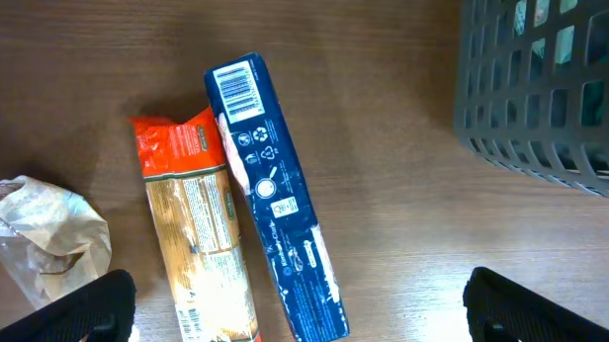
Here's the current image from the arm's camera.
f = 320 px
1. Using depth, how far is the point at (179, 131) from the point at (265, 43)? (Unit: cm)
13.0
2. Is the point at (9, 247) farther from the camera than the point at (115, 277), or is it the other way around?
point at (9, 247)
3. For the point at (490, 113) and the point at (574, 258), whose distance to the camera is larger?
point at (574, 258)
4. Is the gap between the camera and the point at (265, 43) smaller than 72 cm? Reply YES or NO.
YES
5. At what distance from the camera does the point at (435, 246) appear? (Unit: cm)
37.4
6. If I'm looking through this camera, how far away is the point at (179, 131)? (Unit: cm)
29.8
